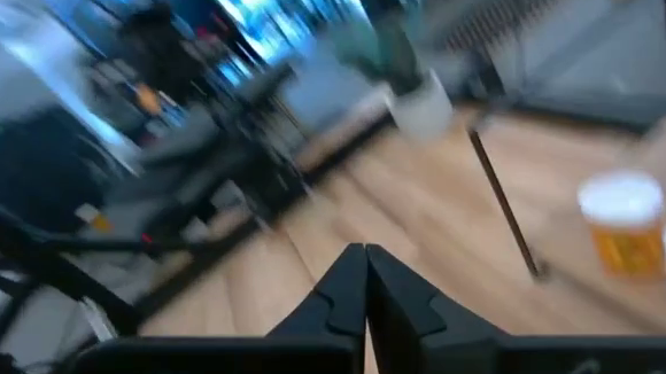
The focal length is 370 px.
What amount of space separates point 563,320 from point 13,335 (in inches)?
35.99

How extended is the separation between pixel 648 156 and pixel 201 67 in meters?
0.53

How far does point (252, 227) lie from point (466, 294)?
0.44m

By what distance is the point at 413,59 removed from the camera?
58.1 cm

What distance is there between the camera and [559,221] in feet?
1.10

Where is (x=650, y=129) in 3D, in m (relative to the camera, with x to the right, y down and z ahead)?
(0.339, -0.062, 0.394)

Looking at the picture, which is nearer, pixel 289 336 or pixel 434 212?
pixel 289 336

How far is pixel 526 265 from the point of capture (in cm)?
36.9

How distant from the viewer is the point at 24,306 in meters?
0.74

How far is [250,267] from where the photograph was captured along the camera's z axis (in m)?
0.63

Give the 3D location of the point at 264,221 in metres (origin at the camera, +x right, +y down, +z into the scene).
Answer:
(-0.127, 0.066, 0.693)

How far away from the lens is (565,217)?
13.16 inches

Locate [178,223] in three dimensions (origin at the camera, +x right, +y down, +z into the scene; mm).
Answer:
(-355, 83, 852)

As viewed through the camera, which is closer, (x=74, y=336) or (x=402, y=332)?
(x=402, y=332)

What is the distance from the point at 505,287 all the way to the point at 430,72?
38.4 cm

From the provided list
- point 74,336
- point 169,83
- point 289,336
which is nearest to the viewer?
point 289,336

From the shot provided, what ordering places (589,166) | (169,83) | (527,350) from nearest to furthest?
(527,350) < (589,166) < (169,83)

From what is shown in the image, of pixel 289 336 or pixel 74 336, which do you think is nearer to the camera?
pixel 289 336

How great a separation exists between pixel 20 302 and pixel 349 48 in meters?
0.81

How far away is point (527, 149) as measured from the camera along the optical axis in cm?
49.1

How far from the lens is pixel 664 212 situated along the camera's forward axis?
291 mm

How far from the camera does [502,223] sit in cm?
42.4

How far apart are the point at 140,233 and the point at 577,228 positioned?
794 mm
